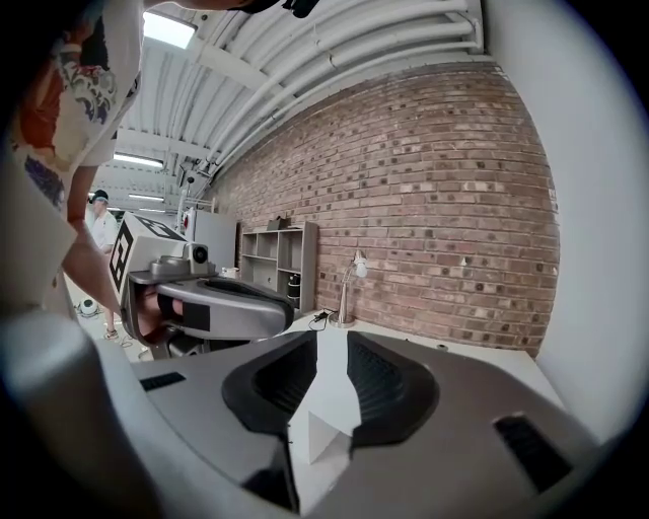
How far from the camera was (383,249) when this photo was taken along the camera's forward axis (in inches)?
31.74

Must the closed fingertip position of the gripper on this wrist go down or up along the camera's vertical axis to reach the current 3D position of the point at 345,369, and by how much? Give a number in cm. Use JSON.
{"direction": "down", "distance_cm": 34.4}

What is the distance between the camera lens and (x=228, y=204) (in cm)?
209.9

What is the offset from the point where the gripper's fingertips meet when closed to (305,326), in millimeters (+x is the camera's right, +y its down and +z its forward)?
(-120, 318, 664)

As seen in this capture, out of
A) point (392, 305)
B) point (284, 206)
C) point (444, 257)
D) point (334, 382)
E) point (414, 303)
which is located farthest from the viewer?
point (284, 206)

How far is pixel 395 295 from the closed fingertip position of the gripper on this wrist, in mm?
766

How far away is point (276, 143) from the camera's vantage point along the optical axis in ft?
4.575

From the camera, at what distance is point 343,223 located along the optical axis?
0.949 metres

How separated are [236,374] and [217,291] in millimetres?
74

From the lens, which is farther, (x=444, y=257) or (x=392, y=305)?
(x=392, y=305)

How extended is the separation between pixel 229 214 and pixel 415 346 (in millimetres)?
2612

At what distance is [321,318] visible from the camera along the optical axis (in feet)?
2.860

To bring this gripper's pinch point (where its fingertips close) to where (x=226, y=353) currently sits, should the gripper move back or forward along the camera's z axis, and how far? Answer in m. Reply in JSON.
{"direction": "back", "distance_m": 0.047}

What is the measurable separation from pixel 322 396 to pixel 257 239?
1.225 m

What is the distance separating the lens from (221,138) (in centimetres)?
140.6

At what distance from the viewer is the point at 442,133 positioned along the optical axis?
0.581 metres

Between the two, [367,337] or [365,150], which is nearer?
[367,337]

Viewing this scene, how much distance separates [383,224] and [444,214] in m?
0.315

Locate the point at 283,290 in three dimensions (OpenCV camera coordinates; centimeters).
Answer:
(-34.5, 24.7, 110.8)

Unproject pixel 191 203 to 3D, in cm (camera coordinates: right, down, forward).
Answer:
(-264.7, -103.9, 225.7)

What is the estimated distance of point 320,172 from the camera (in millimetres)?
1049

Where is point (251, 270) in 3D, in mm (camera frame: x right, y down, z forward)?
(-836, 137, 1548)

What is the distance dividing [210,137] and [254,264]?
2340mm

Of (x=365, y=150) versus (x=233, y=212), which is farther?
(x=233, y=212)

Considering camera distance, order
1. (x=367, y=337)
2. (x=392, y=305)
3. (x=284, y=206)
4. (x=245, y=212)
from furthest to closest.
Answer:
(x=245, y=212) > (x=284, y=206) > (x=392, y=305) > (x=367, y=337)

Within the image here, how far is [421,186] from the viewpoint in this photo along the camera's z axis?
68.0cm

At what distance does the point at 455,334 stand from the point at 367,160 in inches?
42.57
